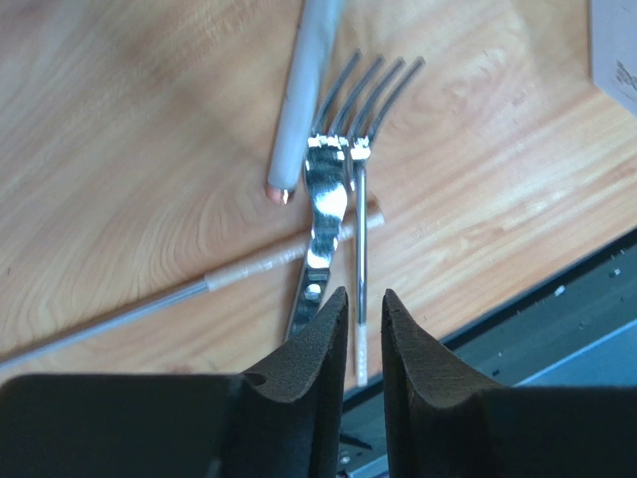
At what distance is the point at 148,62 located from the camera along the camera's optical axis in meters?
0.126

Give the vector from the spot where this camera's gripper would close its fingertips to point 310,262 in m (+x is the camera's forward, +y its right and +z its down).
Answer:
(0.045, -0.019, -0.010)

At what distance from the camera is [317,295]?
0.208 meters

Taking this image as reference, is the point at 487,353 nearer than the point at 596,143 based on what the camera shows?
No

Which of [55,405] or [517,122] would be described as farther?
[517,122]

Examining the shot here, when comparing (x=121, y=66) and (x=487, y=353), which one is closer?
(x=121, y=66)

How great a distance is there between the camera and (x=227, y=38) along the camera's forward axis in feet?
0.412

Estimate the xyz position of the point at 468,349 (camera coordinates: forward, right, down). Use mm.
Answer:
(305, 110, 81)

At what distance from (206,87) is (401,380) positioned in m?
0.104

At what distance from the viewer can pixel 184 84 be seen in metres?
0.133

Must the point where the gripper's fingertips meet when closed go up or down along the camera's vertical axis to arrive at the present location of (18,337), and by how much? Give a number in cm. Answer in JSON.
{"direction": "down", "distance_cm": 2.1}

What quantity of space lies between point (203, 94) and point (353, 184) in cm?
6.4

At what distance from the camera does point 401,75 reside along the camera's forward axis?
144 mm

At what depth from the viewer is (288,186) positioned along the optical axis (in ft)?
0.535

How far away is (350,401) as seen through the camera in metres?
0.327

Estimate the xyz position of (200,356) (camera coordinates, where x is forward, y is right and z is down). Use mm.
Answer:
(234, -62, 62)

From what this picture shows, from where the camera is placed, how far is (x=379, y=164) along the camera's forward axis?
169mm

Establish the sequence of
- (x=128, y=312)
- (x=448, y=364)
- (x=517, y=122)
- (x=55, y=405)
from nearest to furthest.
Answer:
1. (x=55, y=405)
2. (x=448, y=364)
3. (x=517, y=122)
4. (x=128, y=312)

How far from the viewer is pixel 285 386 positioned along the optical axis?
7.0cm

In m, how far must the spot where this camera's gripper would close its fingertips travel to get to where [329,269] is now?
0.052

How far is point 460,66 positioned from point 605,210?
0.474ft

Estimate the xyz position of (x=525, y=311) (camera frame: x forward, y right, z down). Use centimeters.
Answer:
(28.5, 14.4, 5.0)

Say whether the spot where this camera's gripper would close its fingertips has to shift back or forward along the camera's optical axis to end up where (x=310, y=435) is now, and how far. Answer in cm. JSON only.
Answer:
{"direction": "back", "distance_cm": 9.7}

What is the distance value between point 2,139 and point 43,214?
29mm

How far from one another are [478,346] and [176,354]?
20.5 cm

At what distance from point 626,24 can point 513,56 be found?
0.035m

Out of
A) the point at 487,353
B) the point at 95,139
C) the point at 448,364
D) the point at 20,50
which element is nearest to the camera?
the point at 448,364
